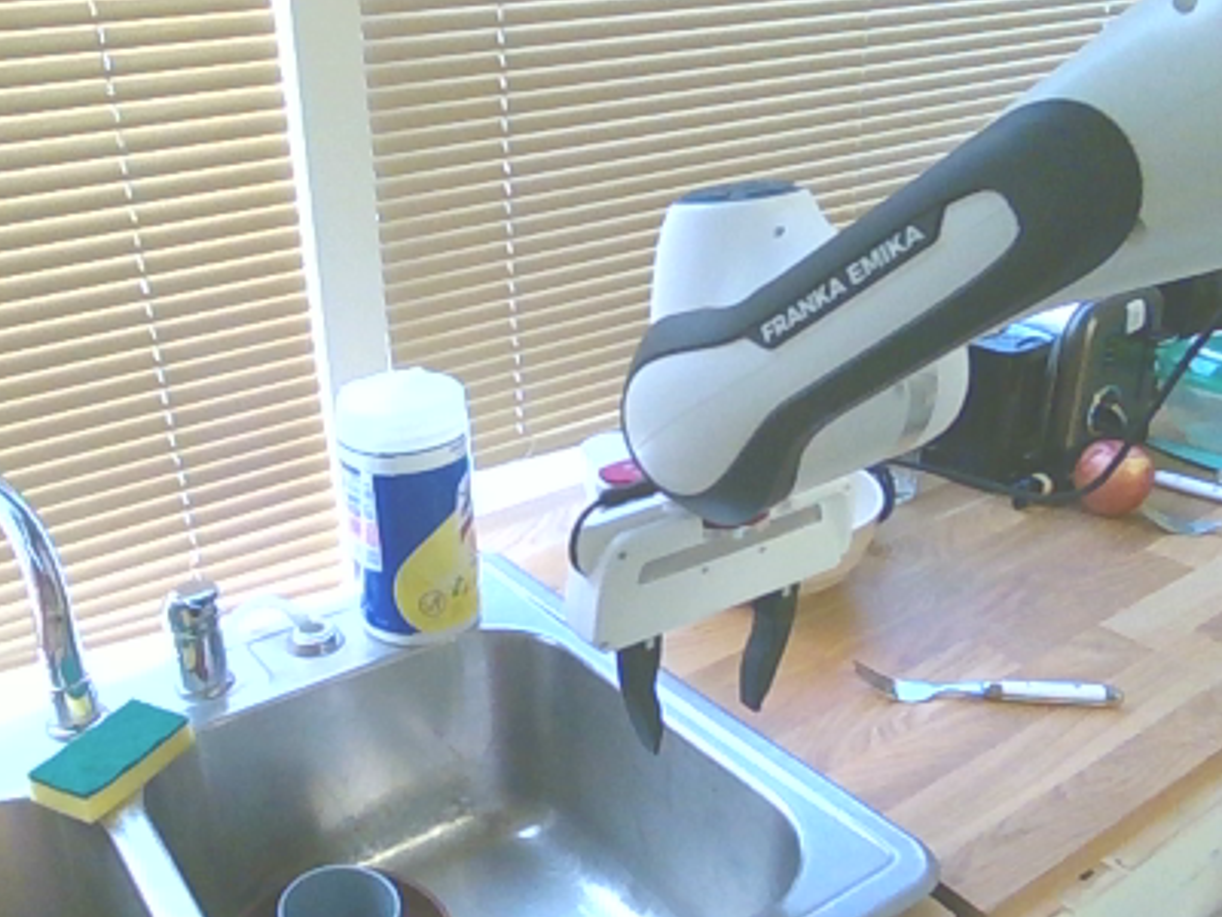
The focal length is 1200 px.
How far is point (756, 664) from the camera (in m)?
0.790
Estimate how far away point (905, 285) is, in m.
0.447
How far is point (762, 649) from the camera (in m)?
0.781
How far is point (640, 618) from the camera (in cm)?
69.9
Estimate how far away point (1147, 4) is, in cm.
40.6
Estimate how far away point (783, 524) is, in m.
0.735
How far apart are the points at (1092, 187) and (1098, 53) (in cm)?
5.2
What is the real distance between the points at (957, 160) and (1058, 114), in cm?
3.5
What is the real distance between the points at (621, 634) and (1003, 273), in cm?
33.8
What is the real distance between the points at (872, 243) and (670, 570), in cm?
28.8
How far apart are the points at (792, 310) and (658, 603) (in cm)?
26.2
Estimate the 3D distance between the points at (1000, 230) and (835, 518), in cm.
35.6
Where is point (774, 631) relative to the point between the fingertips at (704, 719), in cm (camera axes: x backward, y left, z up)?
1.4, -4.3, 6.0
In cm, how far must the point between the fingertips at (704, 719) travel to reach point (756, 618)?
7.5
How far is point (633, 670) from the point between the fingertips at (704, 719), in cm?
8.4
